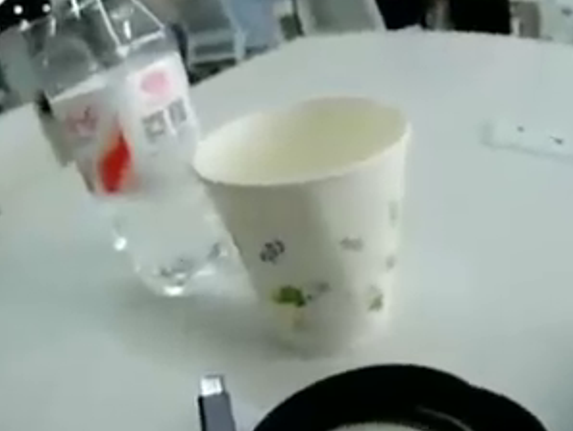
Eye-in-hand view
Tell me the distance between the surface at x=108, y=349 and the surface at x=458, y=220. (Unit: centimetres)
19.0 centimetres
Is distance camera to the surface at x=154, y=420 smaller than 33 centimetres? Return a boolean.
true
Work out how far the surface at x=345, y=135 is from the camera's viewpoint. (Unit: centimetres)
14.8 centimetres
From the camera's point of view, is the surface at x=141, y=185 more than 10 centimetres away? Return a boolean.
true
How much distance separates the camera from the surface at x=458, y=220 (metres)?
0.206 metres
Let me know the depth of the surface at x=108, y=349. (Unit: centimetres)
17.1 centimetres
